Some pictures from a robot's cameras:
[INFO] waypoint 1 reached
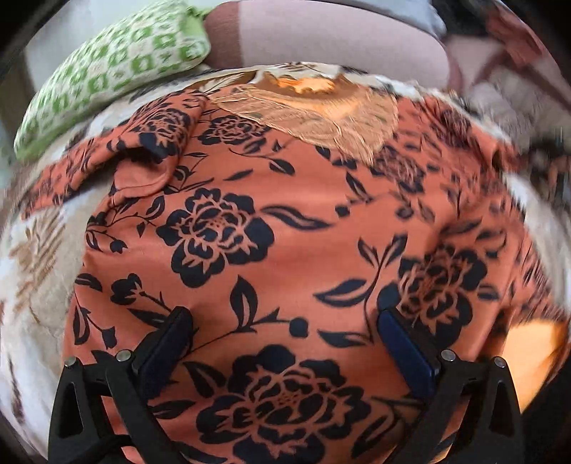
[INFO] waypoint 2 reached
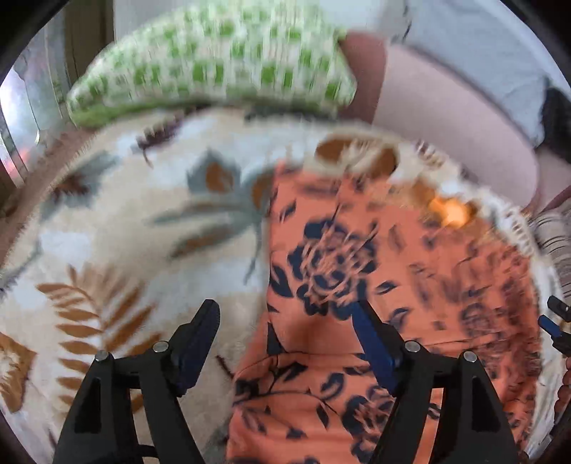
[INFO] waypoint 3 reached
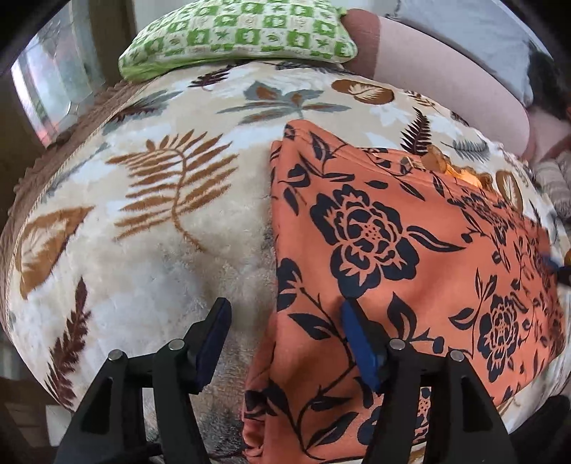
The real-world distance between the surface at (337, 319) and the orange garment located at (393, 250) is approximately 2.4 in.
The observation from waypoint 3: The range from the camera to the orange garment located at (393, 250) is 5.2 in.
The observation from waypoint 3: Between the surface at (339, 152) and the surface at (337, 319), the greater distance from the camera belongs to the surface at (339, 152).
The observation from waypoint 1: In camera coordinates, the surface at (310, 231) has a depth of 5.6 in.
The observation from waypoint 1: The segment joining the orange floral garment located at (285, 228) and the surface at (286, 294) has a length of 1.8 in.
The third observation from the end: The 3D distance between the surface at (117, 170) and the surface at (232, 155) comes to 4.5 in.
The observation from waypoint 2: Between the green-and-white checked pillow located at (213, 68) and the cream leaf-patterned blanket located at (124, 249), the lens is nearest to the cream leaf-patterned blanket.
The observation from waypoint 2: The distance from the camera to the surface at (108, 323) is 4.7 in.
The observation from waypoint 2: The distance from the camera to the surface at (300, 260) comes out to 6.0 in.
